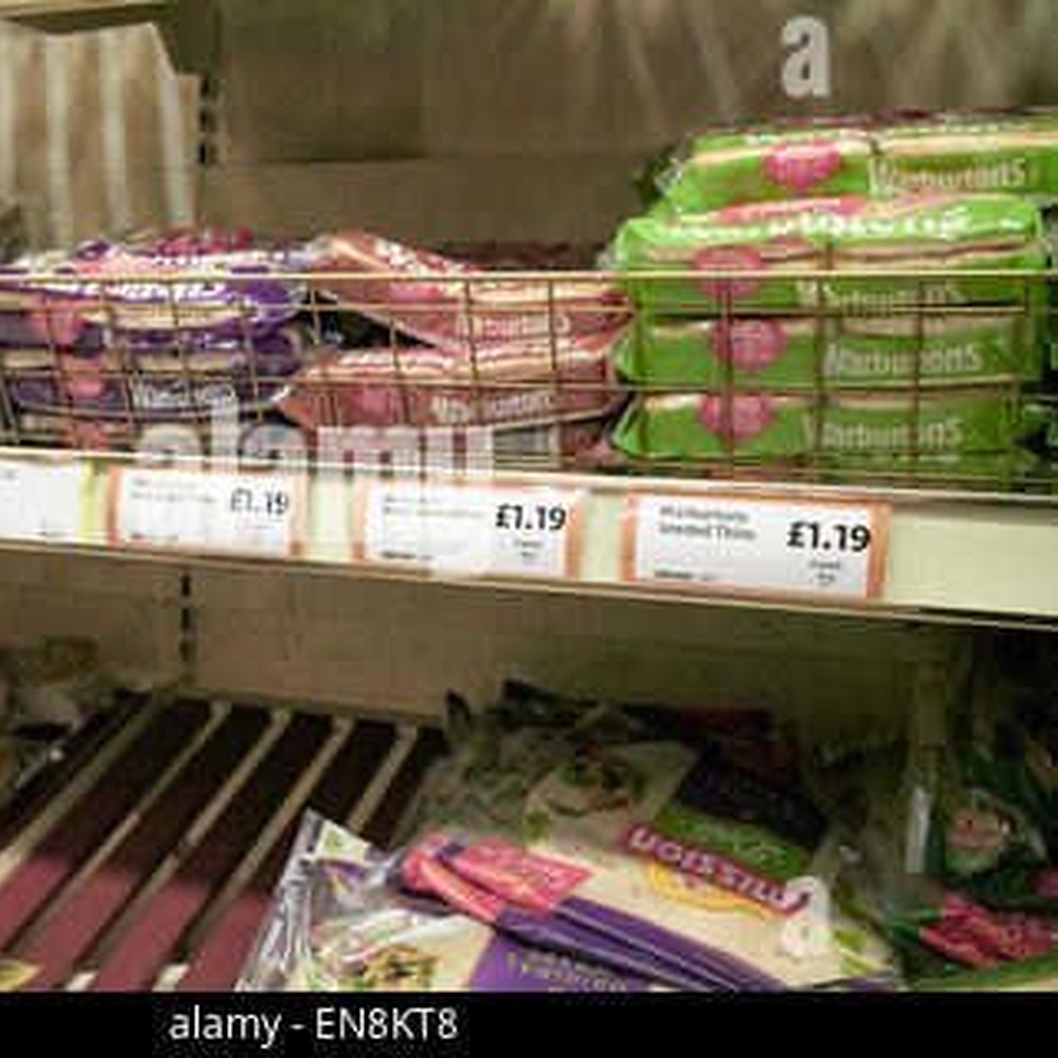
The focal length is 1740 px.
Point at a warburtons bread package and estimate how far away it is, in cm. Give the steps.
Location: (457, 295)
Endpoints: (312, 269), (613, 325)
Size in pixels = √((613 − 312)² + (325 − 269)²) = 306 px
True size ≈ 16.4 cm
Distance = focal length × true size ÷ size in pixels = 1740 × 16.4 ÷ 306 = 93.3 cm
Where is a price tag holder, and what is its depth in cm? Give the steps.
Location: (758, 543)
Endpoints: (626, 537), (884, 553)
Size in pixels = √((884 − 626)² + (553 − 537)²) = 258 px
True size ≈ 12.3 cm
Distance = focal length × true size ÷ size in pixels = 1740 × 12.3 ÷ 258 = 83.0 cm
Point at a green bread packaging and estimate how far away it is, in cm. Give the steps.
Location: (831, 348)
Endpoints: (619, 352), (1043, 348)
Size in pixels = √((1043 − 619)² + (352 − 348)²) = 424 px
True size ≈ 20.3 cm
Distance = focal length × true size ÷ size in pixels = 1740 × 20.3 ÷ 424 = 83.3 cm
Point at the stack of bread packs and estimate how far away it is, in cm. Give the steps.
Location: (457, 355)
Endpoints: (325, 325), (626, 391)
Size in pixels = √((626 − 325)² + (391 − 325)²) = 308 px
True size ≈ 16.3 cm
Distance = focal length × true size ÷ size in pixels = 1740 × 16.3 ÷ 308 = 92.1 cm
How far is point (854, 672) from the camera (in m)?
1.208
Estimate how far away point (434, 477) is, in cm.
89.4
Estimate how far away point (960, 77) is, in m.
1.099
